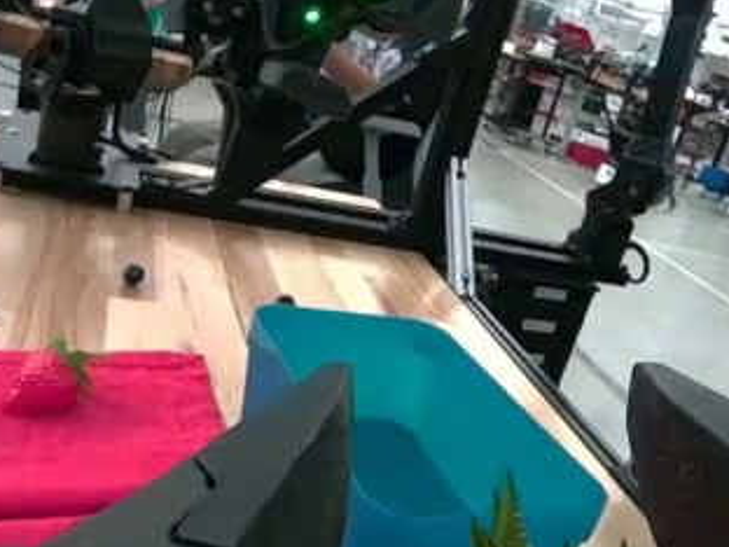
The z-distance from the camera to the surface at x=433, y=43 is 0.76 m.
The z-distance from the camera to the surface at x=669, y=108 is 0.85 m.
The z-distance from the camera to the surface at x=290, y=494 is 0.07 m.
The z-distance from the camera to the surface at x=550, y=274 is 0.89 m.
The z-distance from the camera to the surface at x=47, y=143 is 0.71 m.
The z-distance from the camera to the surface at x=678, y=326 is 3.67 m.
